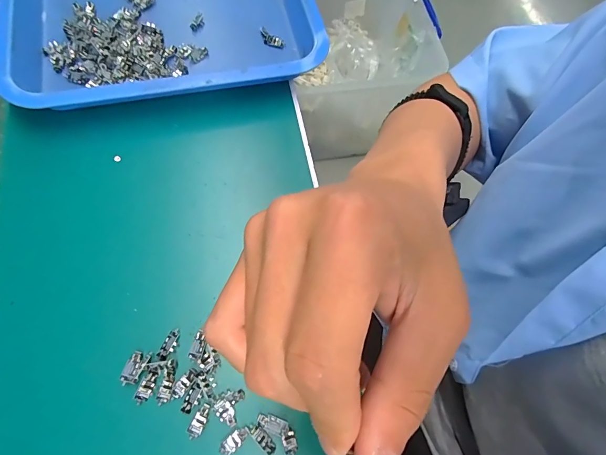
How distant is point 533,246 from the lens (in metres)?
0.264

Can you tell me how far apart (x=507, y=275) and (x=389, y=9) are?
1.153 meters

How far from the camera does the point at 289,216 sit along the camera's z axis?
0.380ft

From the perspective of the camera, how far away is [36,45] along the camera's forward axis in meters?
0.395

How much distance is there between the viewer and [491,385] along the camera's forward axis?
32.9cm

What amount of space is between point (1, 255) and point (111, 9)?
0.307 meters

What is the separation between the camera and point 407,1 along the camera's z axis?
105.7 cm

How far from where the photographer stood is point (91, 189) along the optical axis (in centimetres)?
35.8

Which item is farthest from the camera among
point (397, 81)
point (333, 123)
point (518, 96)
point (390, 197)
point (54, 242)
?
point (333, 123)

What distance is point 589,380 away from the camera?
0.714 ft

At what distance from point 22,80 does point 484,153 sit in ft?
1.479

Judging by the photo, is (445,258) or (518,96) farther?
(518,96)

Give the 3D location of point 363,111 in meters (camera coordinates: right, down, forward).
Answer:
(0.169, -0.326, 0.994)

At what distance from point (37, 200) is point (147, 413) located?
22.9 cm

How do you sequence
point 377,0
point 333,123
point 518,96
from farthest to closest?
1. point 377,0
2. point 333,123
3. point 518,96

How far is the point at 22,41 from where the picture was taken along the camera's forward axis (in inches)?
14.89

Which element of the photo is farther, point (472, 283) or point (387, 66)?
point (387, 66)

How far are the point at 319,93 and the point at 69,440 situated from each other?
2.714 ft

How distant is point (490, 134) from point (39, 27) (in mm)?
501

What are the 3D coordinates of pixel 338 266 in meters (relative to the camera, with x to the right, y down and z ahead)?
(0.010, 0.011, 0.098)

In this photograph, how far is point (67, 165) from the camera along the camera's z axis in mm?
356

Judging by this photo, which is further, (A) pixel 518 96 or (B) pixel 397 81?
(B) pixel 397 81

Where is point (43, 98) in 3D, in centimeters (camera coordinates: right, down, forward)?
(-25.0, -12.4, 34.1)
